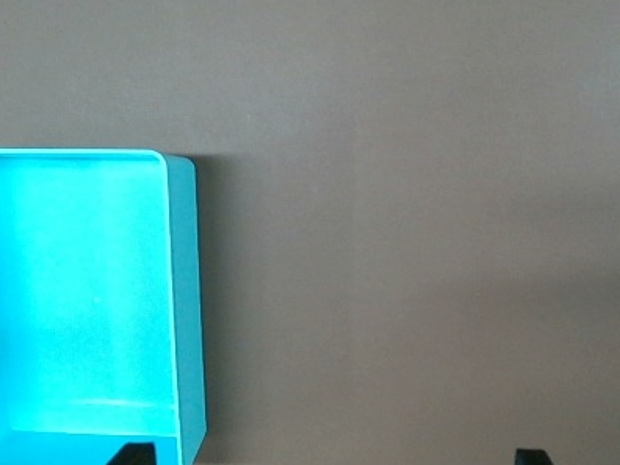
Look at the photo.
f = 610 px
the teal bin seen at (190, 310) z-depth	60.5 centimetres
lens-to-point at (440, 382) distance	61.8 centimetres
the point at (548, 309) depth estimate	59.2 centimetres
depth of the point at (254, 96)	60.5 centimetres
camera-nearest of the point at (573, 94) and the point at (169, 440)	The point at (573, 94)
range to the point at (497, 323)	60.1 centimetres
